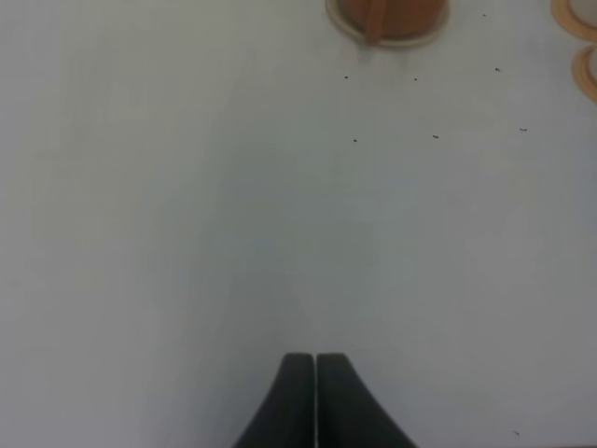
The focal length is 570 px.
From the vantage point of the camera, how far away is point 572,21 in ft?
1.570

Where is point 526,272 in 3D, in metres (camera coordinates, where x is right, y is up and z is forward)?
(0.147, -0.032, 0.368)

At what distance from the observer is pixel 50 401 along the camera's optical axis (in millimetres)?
313

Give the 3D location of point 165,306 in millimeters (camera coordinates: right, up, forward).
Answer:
(-80, -51, 346)

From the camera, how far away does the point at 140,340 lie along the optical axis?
33.4 cm

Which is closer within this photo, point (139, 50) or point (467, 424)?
point (467, 424)

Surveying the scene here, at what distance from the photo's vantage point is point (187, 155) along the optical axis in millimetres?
404

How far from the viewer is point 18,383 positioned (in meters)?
0.317

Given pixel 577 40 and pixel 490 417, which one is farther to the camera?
pixel 577 40

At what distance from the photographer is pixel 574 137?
41.9 centimetres

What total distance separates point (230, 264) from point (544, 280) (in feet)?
0.658

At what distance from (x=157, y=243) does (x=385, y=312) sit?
0.500 ft

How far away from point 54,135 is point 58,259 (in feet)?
0.348

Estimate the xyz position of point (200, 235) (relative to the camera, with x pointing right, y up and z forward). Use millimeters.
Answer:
(-64, -9, 373)

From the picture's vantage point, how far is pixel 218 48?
456 millimetres

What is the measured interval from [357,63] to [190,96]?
0.133 meters

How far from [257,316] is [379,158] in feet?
0.479

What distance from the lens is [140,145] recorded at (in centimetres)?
40.8

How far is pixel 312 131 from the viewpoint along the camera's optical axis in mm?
418

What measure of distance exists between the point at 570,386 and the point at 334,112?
24.0 centimetres
